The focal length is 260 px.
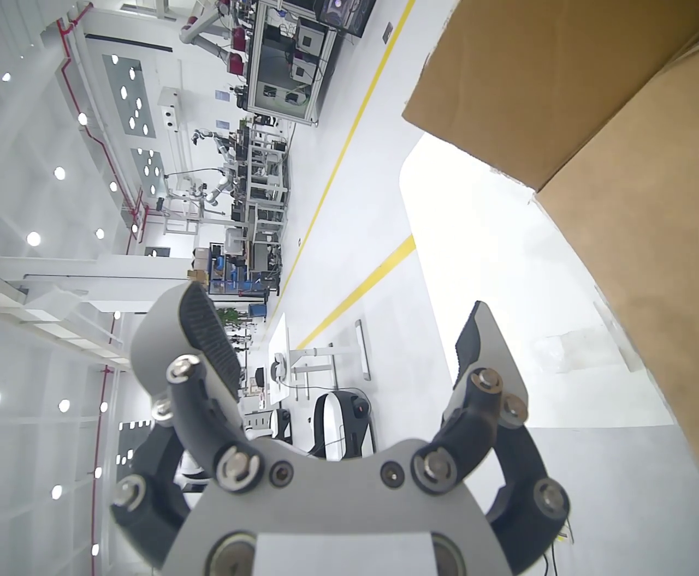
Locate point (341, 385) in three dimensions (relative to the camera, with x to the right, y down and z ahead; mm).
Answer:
(10, 911, 2465)

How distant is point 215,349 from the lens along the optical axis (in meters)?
0.097

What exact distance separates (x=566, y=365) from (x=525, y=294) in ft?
0.342

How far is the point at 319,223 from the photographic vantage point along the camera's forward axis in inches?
121.44

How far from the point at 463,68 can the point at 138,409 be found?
8.967m

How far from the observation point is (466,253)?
1.524 ft

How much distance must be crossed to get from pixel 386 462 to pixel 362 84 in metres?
2.732

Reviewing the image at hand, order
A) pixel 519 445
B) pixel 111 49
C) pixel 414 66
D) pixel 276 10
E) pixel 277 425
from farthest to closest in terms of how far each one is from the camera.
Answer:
1. pixel 111 49
2. pixel 277 425
3. pixel 276 10
4. pixel 414 66
5. pixel 519 445

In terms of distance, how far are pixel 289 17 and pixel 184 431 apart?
12.180ft

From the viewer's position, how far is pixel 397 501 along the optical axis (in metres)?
0.055

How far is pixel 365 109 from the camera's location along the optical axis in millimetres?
2099

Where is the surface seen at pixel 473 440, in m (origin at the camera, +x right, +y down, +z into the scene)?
(0.034, 0.039, 0.065)

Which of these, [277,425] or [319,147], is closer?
[319,147]

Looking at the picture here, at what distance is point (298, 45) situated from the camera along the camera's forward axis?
8.210 ft

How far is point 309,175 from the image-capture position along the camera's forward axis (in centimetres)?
345.9

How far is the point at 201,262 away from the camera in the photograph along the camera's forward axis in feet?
18.619

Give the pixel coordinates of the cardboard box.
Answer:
(628, 230)

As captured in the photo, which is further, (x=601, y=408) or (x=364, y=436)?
(x=364, y=436)
